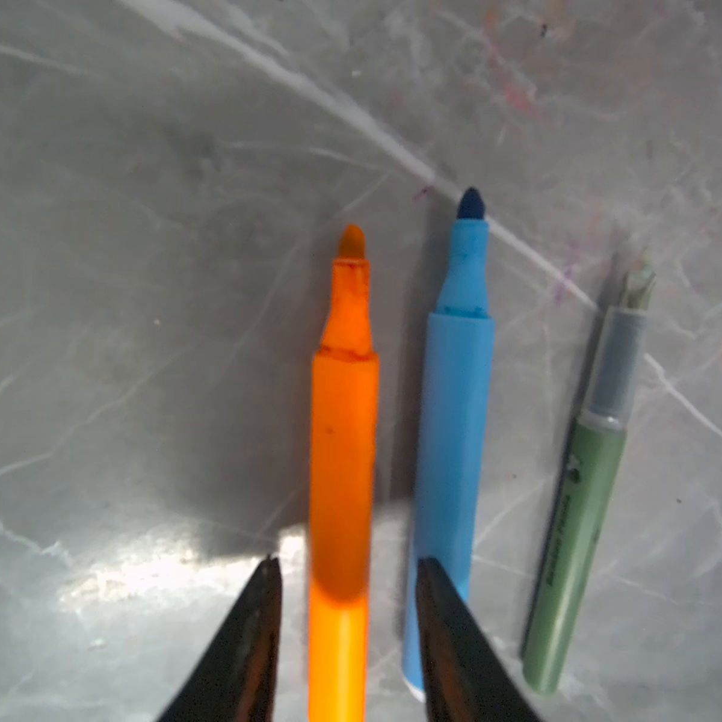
Q: Measure the green pen at (598, 434) for me, longest side. Report lengths in inches. Just the number.
A: 5.0
Q: Estimate how far from the lens the blue pen at (462, 329) is. Report lengths in inches. Just the number.
A: 3.4
Q: Estimate how far from the lens the orange marker at (346, 364) is. Report lengths in inches. Just the number.
A: 3.3
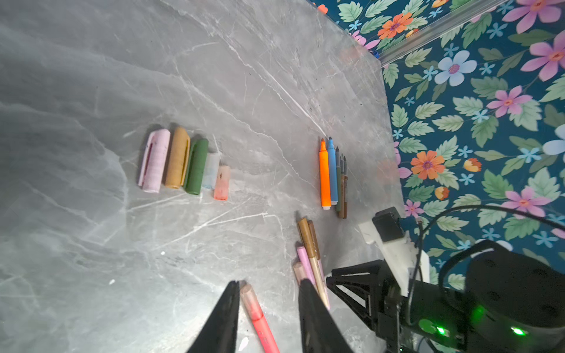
Q: Measure the pink cap at (154, 161) for me, longest side. Report lengths in inches. Just the number.
A: 2.2
Q: Estimate how far from the lens the pink cap at (154, 161) is. Report lengths in inches. Just the number.
A: 7.2
Q: Estimate how far from the lens the red pen at (259, 329) is. Report lengths in inches. Just the number.
A: 9.0
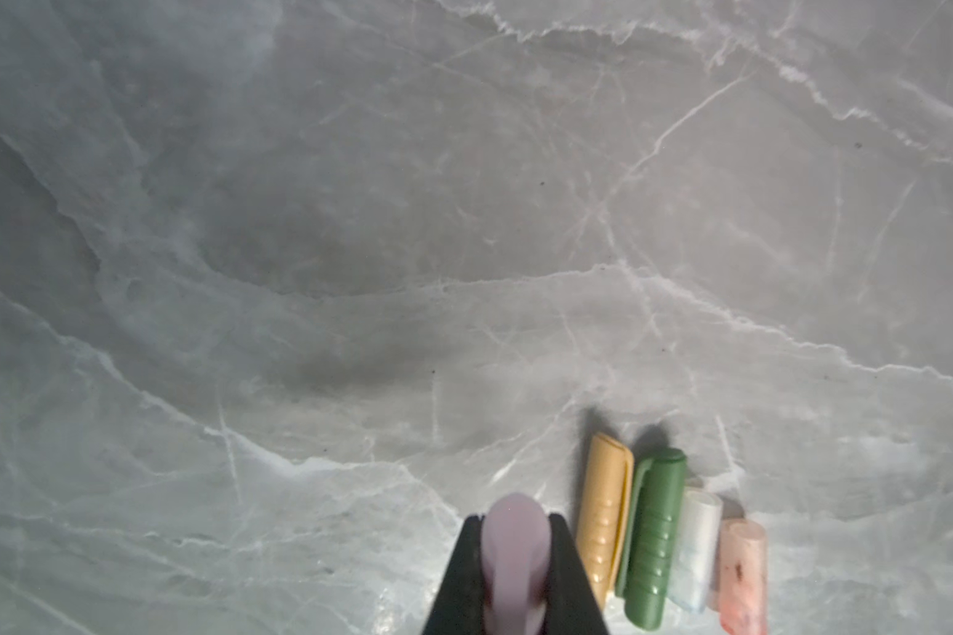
Q: Estimate how far from the lens the green cap at (659, 477) is. Report lengths in inches. Just the number.
A: 5.7
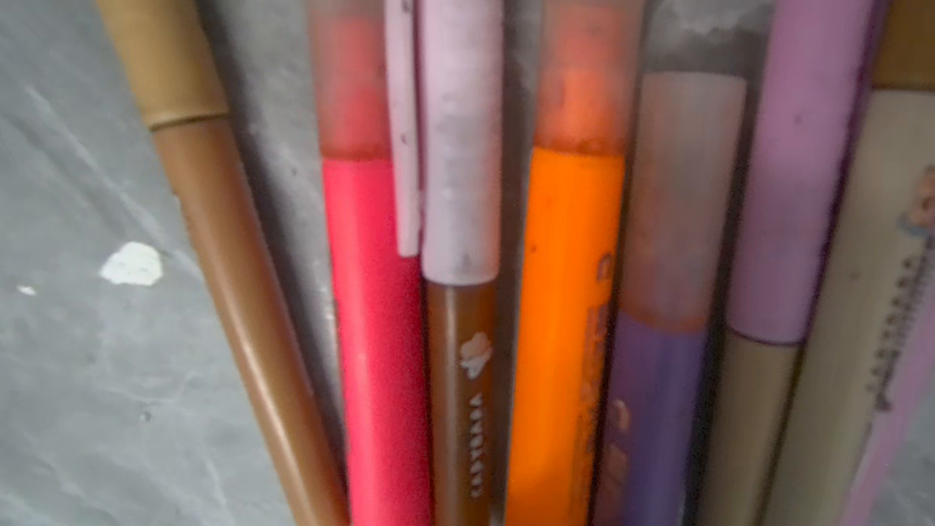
Q: Estimate how far from the lens the translucent cap at (689, 104) is. Report lengths in inches. Just the number.
A: 3.1
